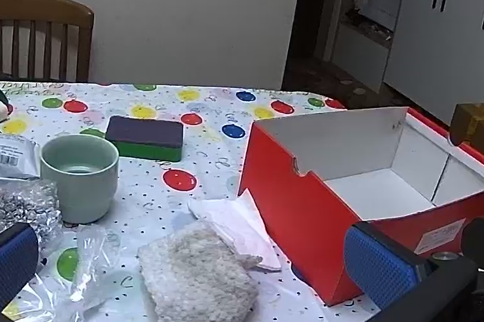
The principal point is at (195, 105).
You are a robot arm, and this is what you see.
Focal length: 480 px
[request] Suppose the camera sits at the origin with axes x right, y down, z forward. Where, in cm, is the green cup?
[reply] [-11.0, 6.2, 45.3]
